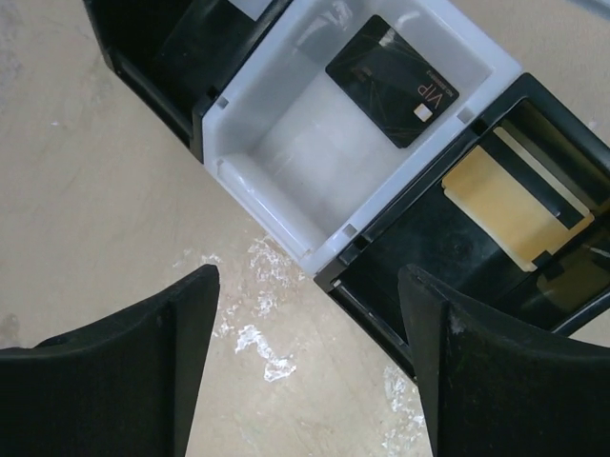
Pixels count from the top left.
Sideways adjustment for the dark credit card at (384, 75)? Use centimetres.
The left/right gap between the gripper fingers and the dark credit card at (384, 75) measures 5.5 cm to the right.

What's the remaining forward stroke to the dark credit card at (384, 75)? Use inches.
In the gripper's forward direction, the gap from the tips to the dark credit card at (384, 75) measures 7.1 in.

